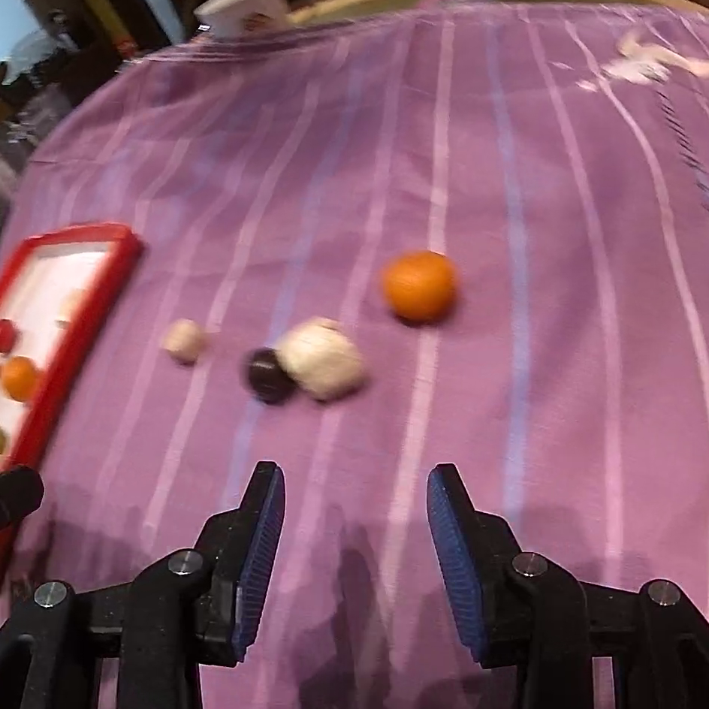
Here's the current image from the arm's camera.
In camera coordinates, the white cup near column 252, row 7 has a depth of 0.39m.
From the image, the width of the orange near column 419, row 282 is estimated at 0.03m.
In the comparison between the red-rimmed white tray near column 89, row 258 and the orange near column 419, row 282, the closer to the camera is the orange.
